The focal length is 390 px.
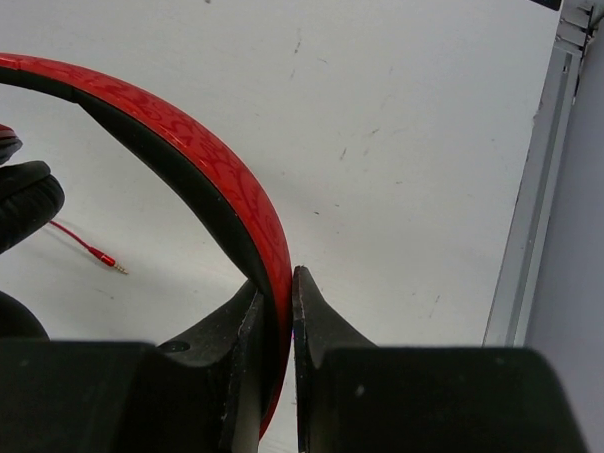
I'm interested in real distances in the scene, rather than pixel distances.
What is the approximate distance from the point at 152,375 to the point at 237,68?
1.383 ft

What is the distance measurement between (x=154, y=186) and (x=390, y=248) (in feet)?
0.77

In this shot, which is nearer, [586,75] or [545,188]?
[545,188]

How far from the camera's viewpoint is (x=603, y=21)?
1.635ft

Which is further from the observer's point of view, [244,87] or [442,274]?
[244,87]

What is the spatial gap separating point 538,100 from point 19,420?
534mm

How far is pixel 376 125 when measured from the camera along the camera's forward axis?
1.362 feet

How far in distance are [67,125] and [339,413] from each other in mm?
431

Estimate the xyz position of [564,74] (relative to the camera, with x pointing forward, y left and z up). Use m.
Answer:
(0.478, -0.321, 0.186)

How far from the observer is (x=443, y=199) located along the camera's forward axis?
402 millimetres

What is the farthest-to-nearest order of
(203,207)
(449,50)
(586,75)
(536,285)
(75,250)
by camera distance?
(586,75) → (449,50) → (536,285) → (75,250) → (203,207)

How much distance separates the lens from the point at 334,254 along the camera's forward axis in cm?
37.5

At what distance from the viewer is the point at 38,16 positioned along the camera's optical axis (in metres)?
0.40

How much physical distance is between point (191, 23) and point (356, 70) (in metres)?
0.19

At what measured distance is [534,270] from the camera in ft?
1.35

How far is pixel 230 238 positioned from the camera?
0.360ft

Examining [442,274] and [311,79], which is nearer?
[442,274]

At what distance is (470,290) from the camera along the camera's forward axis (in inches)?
14.99

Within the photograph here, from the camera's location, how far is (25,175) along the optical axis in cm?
13.1

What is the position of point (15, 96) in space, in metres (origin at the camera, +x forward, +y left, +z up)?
(0.379, 0.281, 0.128)

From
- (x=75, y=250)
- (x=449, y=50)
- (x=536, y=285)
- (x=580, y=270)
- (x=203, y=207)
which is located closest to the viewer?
(x=203, y=207)

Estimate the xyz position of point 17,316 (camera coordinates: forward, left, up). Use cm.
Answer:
(17.9, 13.3, -4.2)

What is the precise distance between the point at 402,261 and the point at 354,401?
35.9cm
